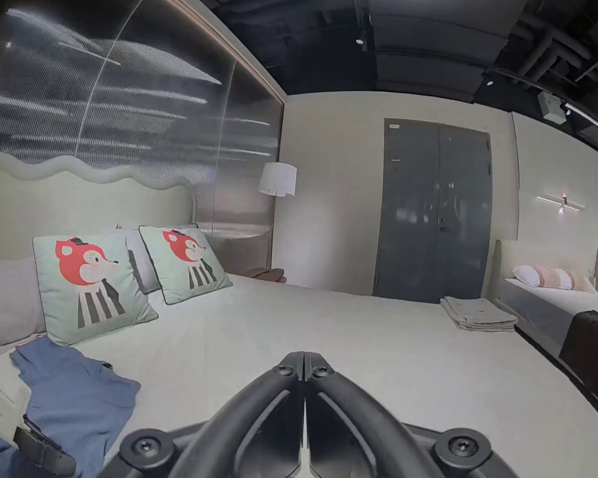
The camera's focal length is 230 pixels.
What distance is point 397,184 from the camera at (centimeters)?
Somewhere near 252.1 cm.

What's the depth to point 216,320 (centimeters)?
Its depth is about 74.3 cm.

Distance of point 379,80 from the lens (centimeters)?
Approximately 233.4 cm.

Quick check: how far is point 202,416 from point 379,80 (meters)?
The distance is about 3.331 m.

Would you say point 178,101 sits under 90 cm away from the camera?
no

